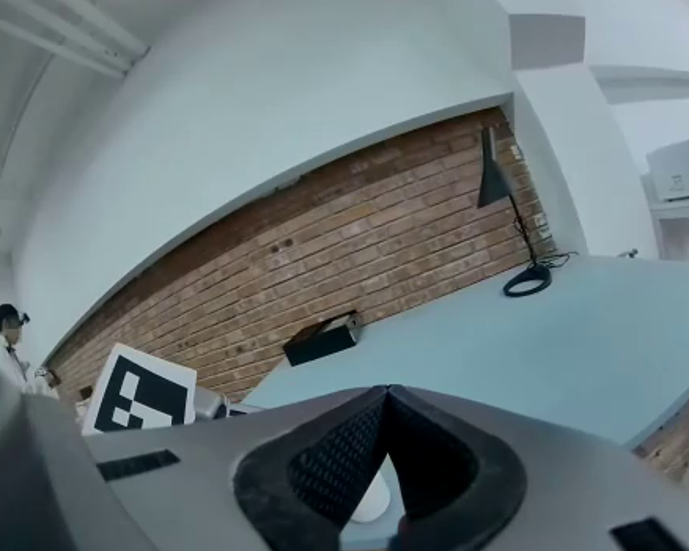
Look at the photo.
| closer to viewer the spot at <373, 277> vs the spot at <485, 359> | spot at <485, 359> |
| the spot at <362, 307> to the spot at <436, 375> dist (millimetres) | 581 |
| measured depth of the spot at <549, 460> (millimetres) | 36 |
| farther-by the spot at <436, 375> vs the spot at <211, 395> (millimetres) | 267 |
| lens-to-spot at <362, 307> distance (millimetres) | 991 |
